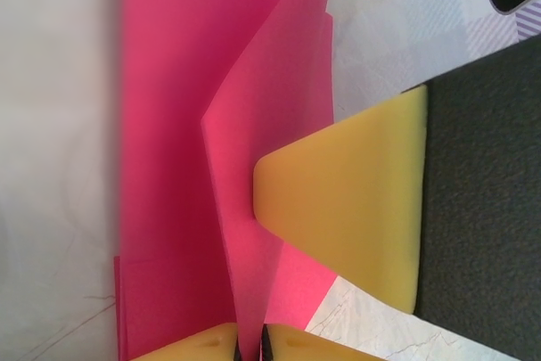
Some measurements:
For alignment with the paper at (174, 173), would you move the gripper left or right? left
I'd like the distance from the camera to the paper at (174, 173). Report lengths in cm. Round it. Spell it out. nine centimetres
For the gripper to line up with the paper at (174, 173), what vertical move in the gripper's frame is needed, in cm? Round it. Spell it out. up by four centimetres
